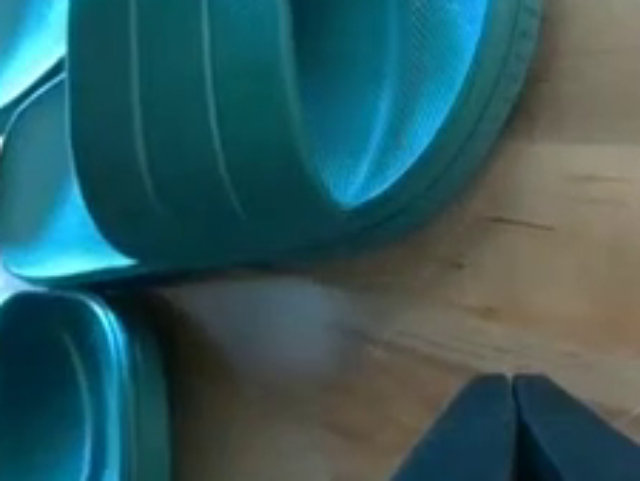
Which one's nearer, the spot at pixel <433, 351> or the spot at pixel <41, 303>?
spot at pixel <433, 351>
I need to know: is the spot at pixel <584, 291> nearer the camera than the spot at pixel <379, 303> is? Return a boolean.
true
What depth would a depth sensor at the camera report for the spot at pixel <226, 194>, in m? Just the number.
0.242
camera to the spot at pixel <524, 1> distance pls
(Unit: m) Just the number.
0.218
